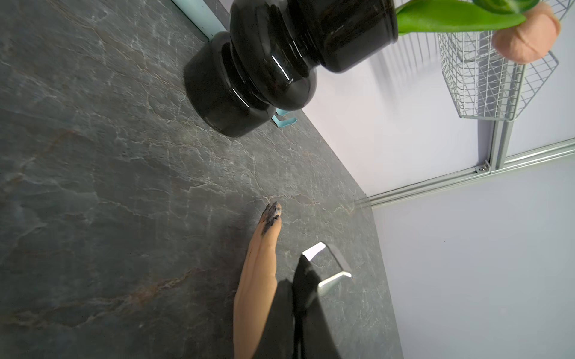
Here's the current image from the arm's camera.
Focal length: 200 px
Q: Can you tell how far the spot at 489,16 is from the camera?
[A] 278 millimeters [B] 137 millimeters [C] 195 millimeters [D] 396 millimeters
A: B
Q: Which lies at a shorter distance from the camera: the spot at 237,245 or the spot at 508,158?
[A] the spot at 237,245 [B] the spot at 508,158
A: A
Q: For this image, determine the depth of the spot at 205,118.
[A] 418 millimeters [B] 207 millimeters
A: B
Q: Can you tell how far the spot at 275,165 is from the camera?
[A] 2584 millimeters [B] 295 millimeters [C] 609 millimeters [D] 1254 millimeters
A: B
